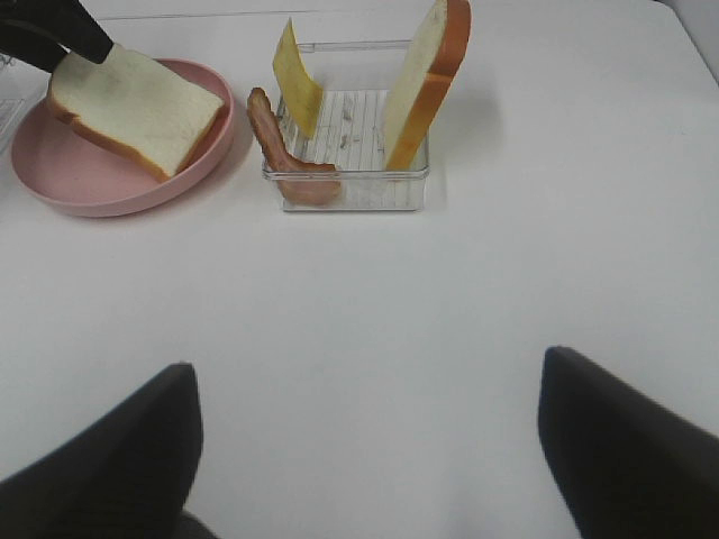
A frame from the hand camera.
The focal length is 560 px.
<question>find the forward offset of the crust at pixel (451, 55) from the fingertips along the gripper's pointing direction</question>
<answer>329 mm forward.</answer>
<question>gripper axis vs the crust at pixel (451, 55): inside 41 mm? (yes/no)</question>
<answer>no</answer>
